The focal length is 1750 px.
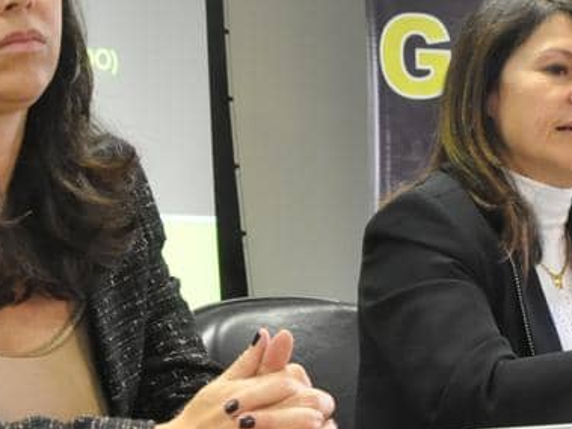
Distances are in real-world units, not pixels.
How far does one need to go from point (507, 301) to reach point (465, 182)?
19 centimetres

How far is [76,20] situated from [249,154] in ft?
6.98

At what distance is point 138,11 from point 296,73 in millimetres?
669

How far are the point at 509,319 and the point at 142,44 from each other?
1.57 meters

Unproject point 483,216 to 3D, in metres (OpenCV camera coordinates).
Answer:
(0.26, 0.00, 2.27)

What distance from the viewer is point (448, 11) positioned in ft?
12.9

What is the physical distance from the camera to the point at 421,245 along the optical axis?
2.19m

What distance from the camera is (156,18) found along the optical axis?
364 centimetres

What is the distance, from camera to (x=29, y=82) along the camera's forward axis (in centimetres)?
176

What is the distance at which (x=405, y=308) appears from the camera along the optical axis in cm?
215

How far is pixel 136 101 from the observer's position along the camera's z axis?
3.59 m

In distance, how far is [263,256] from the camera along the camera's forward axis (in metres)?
4.09

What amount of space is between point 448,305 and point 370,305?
124 millimetres

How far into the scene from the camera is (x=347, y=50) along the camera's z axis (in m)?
4.28

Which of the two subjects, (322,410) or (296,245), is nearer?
(322,410)

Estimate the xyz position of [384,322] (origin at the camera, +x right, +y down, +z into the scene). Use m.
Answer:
(0.12, 0.13, 2.17)

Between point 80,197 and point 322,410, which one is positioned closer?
point 322,410

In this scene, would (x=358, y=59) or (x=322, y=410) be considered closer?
(x=322, y=410)

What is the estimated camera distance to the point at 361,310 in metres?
2.23

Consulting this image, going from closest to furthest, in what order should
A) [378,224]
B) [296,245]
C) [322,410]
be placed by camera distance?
[322,410] < [378,224] < [296,245]

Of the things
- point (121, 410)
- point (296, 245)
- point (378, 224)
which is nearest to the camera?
point (121, 410)

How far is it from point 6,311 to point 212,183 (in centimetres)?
197

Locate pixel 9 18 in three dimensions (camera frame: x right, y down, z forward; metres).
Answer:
(-0.27, -0.19, 1.75)
